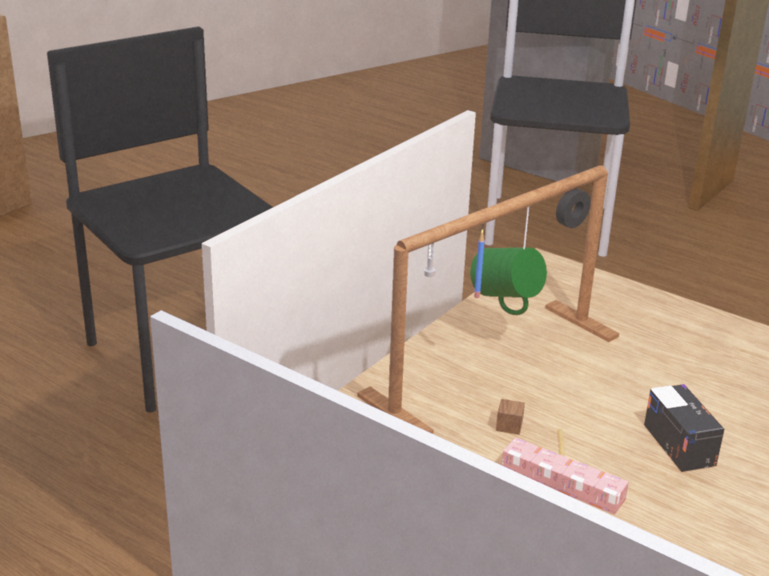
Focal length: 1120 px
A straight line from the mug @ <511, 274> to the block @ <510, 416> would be 0.25 metres long.
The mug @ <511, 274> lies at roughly 1.92 metres from the camera.
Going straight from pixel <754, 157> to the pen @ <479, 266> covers 3.00 metres.
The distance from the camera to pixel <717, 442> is 1.76 metres.
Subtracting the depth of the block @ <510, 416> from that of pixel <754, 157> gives 2.69 metres.
